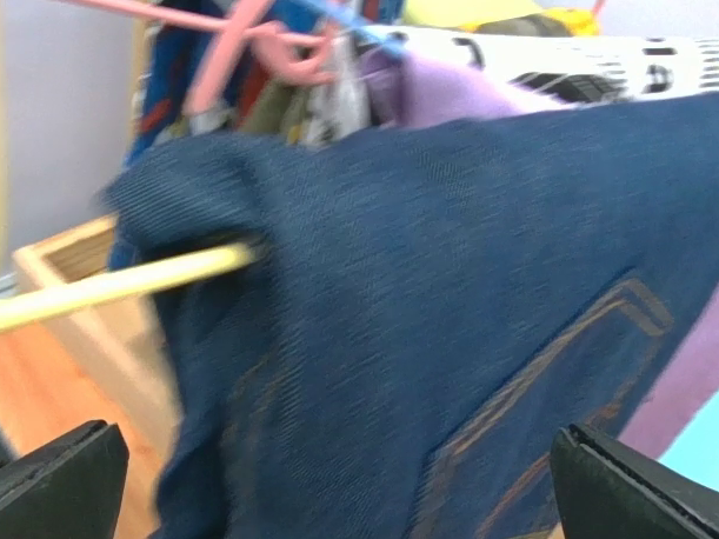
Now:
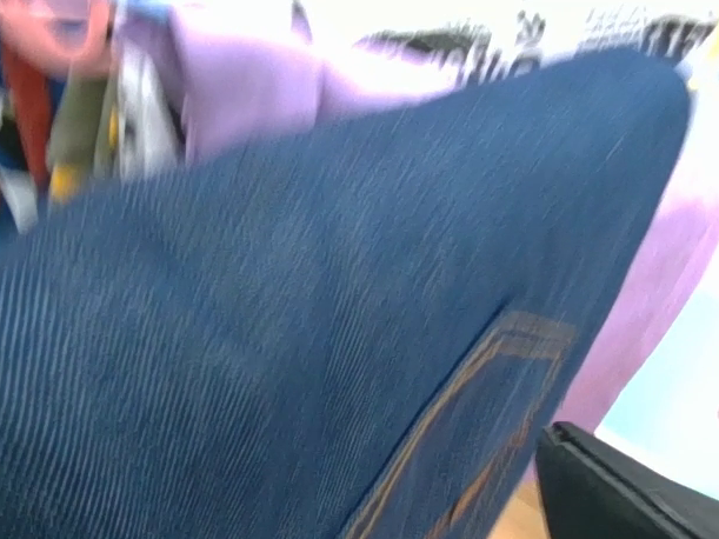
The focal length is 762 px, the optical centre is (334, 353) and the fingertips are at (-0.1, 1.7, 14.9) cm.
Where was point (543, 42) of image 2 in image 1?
[667, 92]
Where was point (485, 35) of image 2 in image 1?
[619, 83]
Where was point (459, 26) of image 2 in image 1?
[599, 73]
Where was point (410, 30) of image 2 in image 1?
[552, 73]
